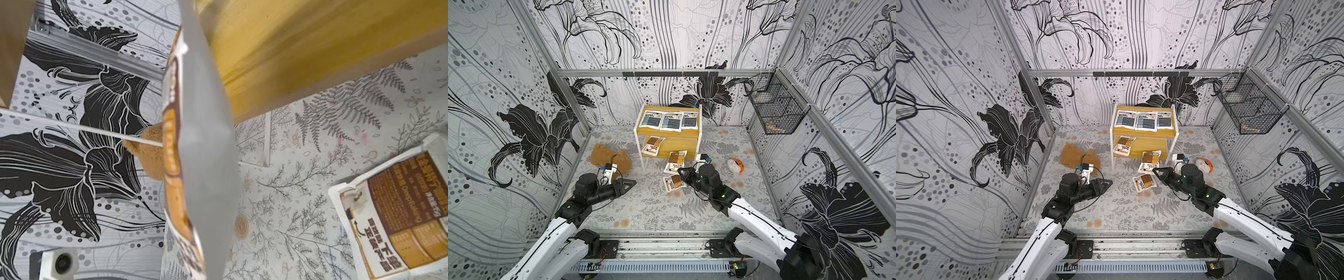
**Give an estimate of the distance between the surface at x=422, y=72 and the surface at x=422, y=43. Report lengths in centimeters. Answer in JSON.**
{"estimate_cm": 18}

**In this photo, does the surface at x=49, y=190 lie less than 110 centimetres from the point the shot was taken from? Answer in JSON.**
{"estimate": true}

**Find the distance between the surface at x=248, y=40 and the surface at x=335, y=245. Report lengths in centimeters. Answer in JSON.**
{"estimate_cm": 22}

